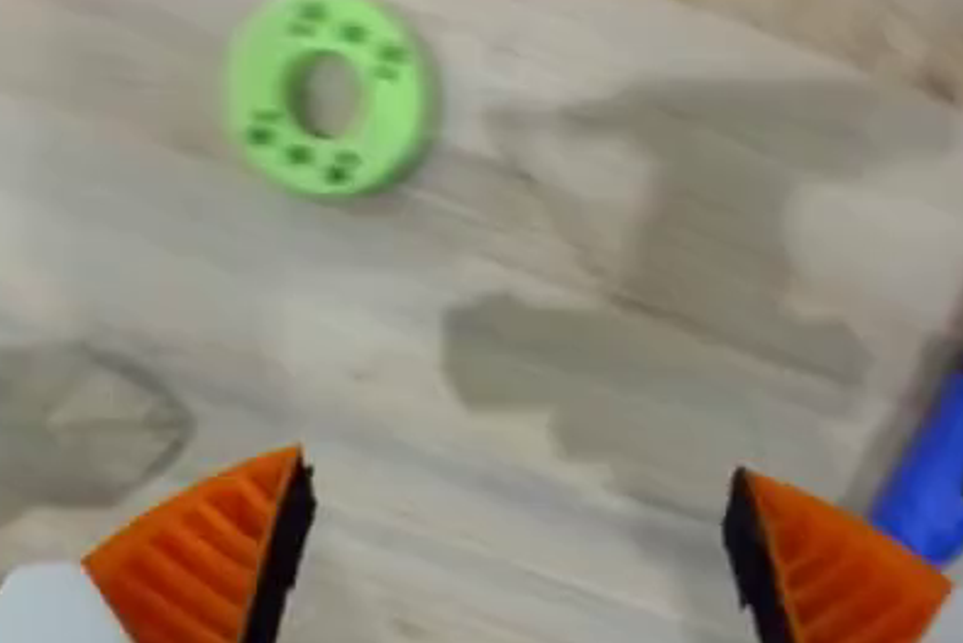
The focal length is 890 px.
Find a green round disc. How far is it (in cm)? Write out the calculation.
Pixel: (318, 23)
Edges: (228, 91), (431, 91)
Apparent size = 431 - 228 = 203 px
Actual size ≈ 9.0 cm
Distance from the camera = focal length · actual size / apparent size = 890 · 9.0 / 203 = 39.5 cm
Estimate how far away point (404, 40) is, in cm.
38.7
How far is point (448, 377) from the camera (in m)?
0.448
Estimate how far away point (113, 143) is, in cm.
42.2
